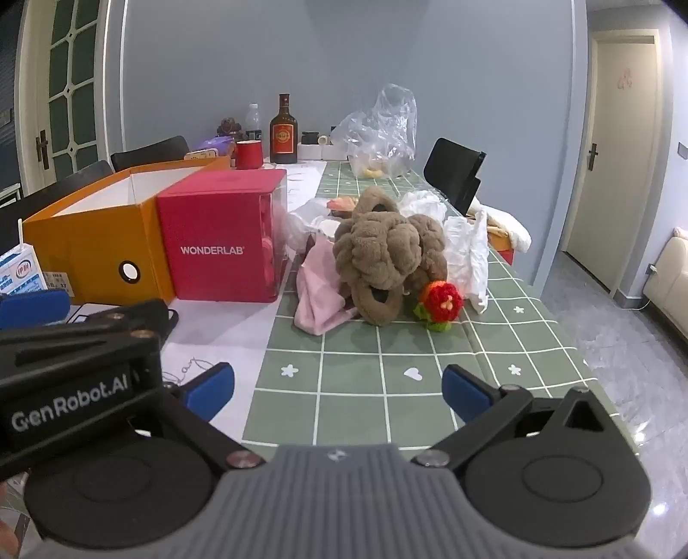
Q1. How far off is the pink cloth @ (320, 297) from whoever took this picture?
A1. 293 mm

Q2. what is distance of the point at (434, 228) to the camera
A2. 310 mm

Q3. Estimate how far from the lens the point at (131, 130) is.
A3. 1062 mm

Q4. How much farther off is the point at (596, 162) than the point at (340, 435)?
A4. 1678 mm

